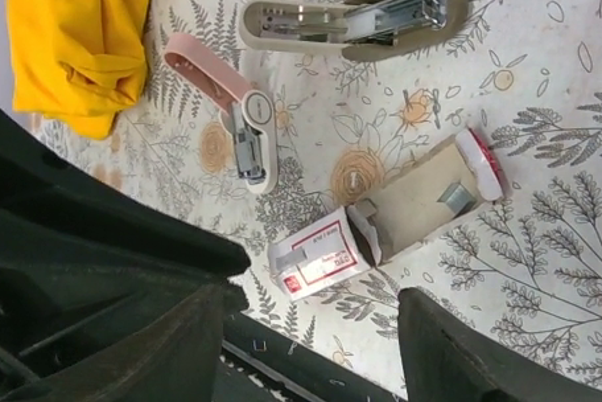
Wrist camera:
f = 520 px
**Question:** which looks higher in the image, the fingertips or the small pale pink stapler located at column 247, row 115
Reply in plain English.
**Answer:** In the image, the small pale pink stapler located at column 247, row 115 appears higher than the fingertips.

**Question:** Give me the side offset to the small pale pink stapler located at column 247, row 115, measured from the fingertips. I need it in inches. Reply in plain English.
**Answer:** The arm's lateral step to align the jaws with the small pale pink stapler located at column 247, row 115 is 1.6 inches left.

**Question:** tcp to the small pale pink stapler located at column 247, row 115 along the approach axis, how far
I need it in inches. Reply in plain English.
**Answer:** In the pointing direction, the distance still to close between the jaws and the small pale pink stapler located at column 247, row 115 is 7.3 inches.

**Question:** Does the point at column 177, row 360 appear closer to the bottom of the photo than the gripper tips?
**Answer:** Yes.

